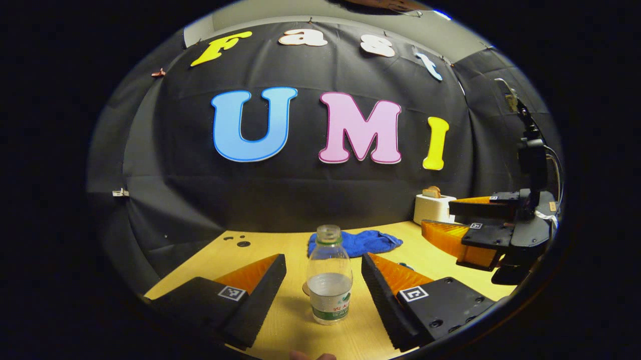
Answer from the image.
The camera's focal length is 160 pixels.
Question: how far away is the pale wood-grain table @ <280, 245> from the point at <326, 94>
Report lengths in meters.
Answer: 0.645

Question: For the point at <338, 261> and the point at <336, 188>, which is farther from the camera?
Answer: point at <336, 188>

Question: What's the camera's distance to the pale wood-grain table @ <280, 245>, in meters?
Answer: 0.532

Question: Is the gap between the camera and the point at <322, 92> smaller than 0.26 meters? Reply YES or NO.
Answer: NO.

Question: 0.47 meters: is the point at <340, 186> farther than that from the camera? Reply YES or NO.
Answer: YES.

